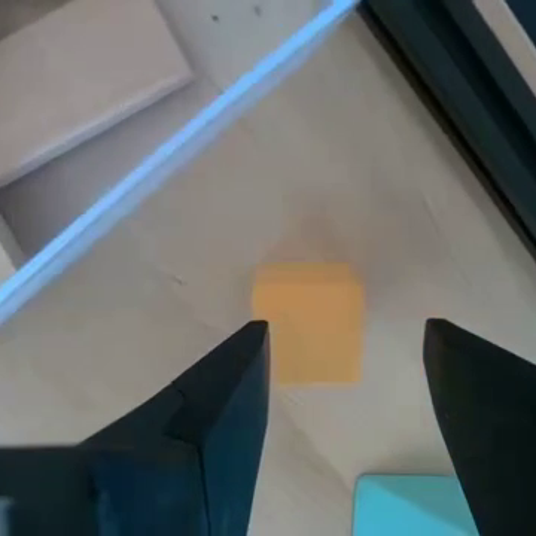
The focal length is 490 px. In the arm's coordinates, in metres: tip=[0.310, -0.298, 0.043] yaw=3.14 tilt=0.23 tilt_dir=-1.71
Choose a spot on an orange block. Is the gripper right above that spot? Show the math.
Orange block: pixel (308, 322)
Where the gripper would land: (330, 322)
Offset right in the picture: about -0.006 m
Offset up in the picture: about 0.000 m
Picture right, in the arm's axes = (cos(yaw), sin(yaw)) = (cos(3.14), sin(3.14)) = (-1.000, 0.002)
Picture up, in the arm's axes = (-sin(yaw), cos(yaw)) = (-0.002, -1.000)
Move = offset right * picture right + offset up * picture up = -0.006 * (-1.000, 0.002) + 0.000 * (-0.002, -1.000) = (0.006, 0.000) m
New position = tip + move = (0.310, -0.298) + (0.006, 0.000) = (0.316, -0.298) m
Distance to move = sqrt(0.006^2 + 0.000^2) = 0.006 m
Lined up (within 0.02 m)? 0.006 < 0.02, so yes
